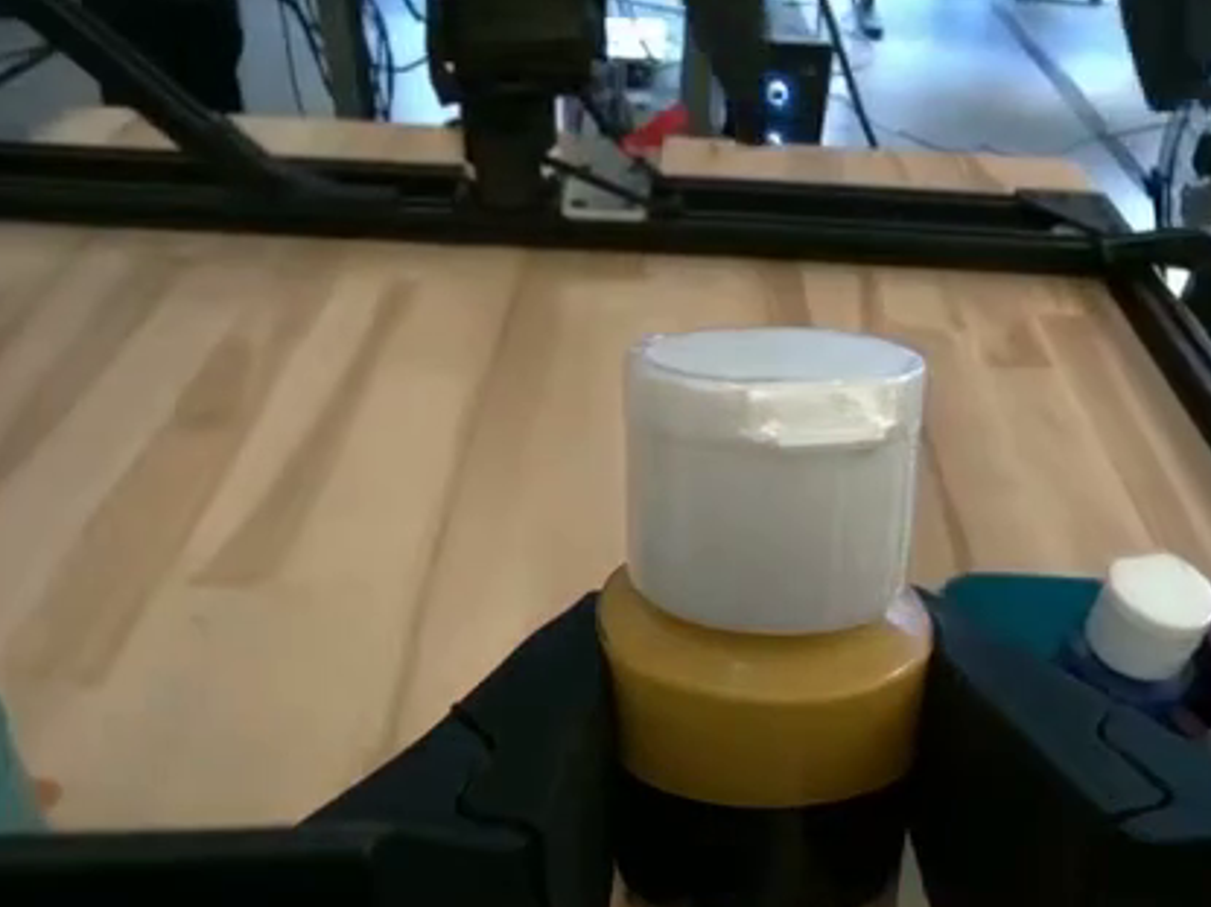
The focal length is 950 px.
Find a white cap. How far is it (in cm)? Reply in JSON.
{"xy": [768, 409], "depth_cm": 7.4}
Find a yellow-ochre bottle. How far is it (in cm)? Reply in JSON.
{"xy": [763, 619], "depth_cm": 7.9}
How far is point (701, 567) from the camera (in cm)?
7.9
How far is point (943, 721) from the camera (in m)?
0.083
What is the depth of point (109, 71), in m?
0.508
